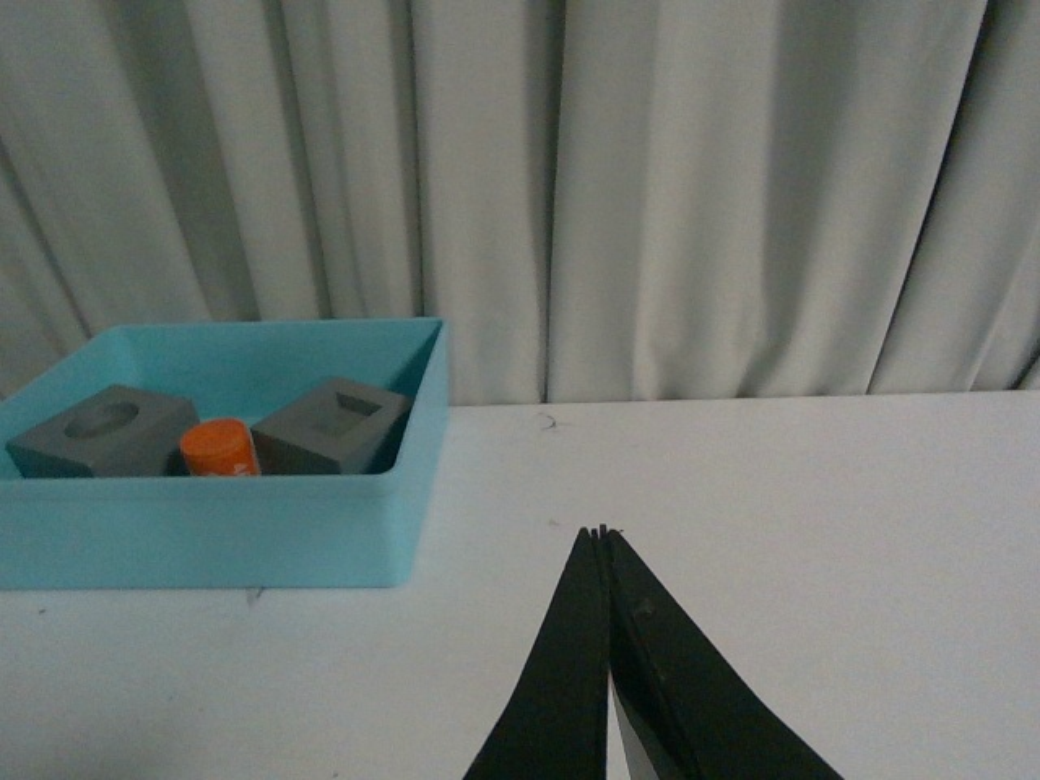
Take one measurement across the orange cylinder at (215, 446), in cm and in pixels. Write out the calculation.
Actual size ≈ 4.7 cm
Edges: (181, 446), (252, 446)
Apparent size = 252 − 181 = 71 px
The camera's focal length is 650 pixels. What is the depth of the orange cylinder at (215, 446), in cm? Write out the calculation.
Distance = focal length × actual size / apparent size = 650 × 4.7 / 71 = 43.0 cm
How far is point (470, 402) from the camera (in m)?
0.645
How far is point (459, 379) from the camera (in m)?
0.628
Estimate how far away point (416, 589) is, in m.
0.441
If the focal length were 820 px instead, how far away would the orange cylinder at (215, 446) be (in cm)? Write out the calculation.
Distance = focal length × actual size / apparent size = 820 × 4.7 / 71 = 54.3 cm
